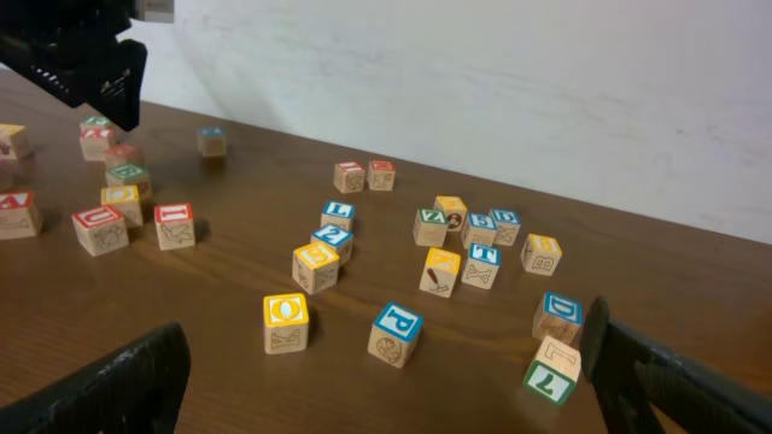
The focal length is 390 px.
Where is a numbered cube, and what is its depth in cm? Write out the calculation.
Location: (395, 330)
Opposite edges: (382, 359), (407, 308)
Apparent size = sqrt((407 - 382)**2 + (359 - 308)**2) = 57 px
Real size ~ 4.2 cm
Depth = focal length * real size / apparent size = 390 * 4.2 / 57 = 28.7 cm
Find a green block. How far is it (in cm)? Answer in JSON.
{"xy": [545, 380], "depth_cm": 28.4}
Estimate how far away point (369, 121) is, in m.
0.608
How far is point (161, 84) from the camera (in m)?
0.648
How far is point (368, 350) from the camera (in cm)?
29.5
